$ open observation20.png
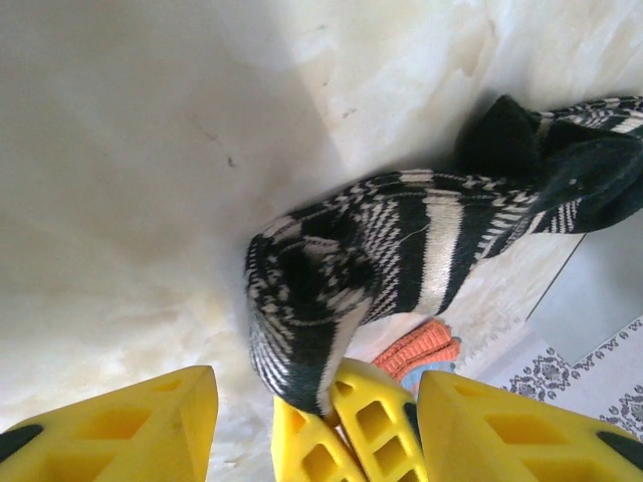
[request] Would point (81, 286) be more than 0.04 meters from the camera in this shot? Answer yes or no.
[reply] Yes.
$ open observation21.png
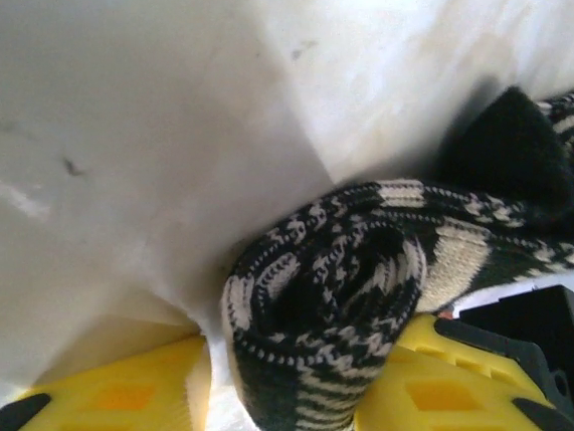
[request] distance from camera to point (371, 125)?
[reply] Looks like 0.07 meters.
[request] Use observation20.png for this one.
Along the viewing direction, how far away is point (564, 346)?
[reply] Somewhere near 0.51 meters.
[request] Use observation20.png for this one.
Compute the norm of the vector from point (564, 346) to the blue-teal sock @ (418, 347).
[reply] 0.37 meters
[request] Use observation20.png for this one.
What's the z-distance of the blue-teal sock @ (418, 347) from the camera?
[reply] Looks like 0.25 meters.
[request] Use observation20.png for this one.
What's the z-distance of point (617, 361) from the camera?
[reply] Somewhere near 0.73 meters.
